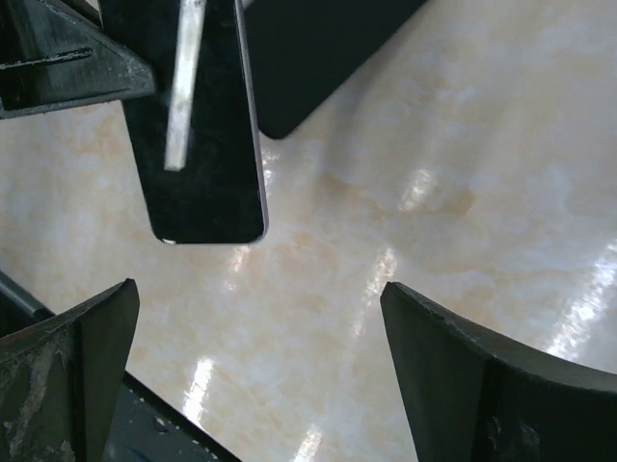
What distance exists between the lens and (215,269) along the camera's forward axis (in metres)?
0.352

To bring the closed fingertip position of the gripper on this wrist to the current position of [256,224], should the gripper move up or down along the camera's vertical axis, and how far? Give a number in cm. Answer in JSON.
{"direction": "up", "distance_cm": 2.5}

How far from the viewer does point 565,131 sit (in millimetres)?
246

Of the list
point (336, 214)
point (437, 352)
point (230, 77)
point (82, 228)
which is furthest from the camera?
point (82, 228)

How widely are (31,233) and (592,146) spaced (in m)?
0.520

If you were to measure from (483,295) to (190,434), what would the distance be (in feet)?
0.962

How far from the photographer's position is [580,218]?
0.813ft

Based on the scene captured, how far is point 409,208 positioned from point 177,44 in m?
0.174

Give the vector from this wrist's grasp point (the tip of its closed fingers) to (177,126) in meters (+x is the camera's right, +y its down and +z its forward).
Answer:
(-0.049, -0.074, 0.058)

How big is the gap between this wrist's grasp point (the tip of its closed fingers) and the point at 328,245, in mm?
165

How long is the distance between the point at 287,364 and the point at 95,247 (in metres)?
0.233

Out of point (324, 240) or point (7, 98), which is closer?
point (7, 98)

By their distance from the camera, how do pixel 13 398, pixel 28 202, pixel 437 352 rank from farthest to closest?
pixel 28 202 > pixel 437 352 > pixel 13 398

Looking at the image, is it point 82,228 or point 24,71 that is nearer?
point 24,71

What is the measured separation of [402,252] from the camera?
289 mm

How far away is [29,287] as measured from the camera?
463mm

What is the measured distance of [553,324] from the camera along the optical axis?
0.259m

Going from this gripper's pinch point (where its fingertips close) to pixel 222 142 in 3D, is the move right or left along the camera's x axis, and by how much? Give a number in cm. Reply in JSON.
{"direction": "left", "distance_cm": 2.6}

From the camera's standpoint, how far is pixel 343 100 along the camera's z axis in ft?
0.960

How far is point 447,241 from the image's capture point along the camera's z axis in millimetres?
277

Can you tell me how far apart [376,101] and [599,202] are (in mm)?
141

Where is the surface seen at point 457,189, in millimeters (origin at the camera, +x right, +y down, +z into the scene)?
(93, -26, 271)

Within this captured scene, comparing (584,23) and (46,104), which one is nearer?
(46,104)

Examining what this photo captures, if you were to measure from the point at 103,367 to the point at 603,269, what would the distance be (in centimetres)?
26.0

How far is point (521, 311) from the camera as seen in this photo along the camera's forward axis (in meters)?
0.265

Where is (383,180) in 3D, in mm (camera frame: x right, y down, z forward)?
(50, -34, 289)

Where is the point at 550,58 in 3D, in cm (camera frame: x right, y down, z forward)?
(13.5, -9.7, 24.5)
